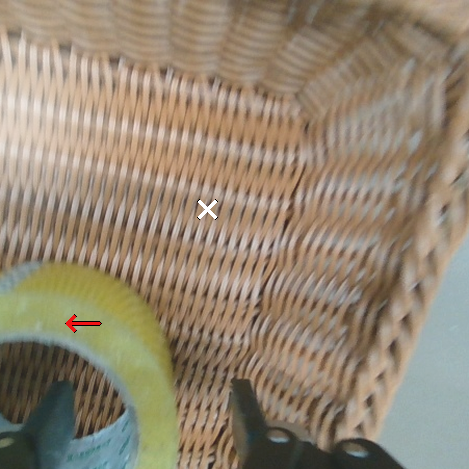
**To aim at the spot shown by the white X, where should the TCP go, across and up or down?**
right: 2.4 centimetres / up: 7.6 centimetres

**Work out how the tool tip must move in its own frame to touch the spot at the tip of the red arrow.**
left: 2.6 centimetres / up: 3.9 centimetres / back: 2.7 centimetres

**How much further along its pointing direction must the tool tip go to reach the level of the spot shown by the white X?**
2.5 centimetres

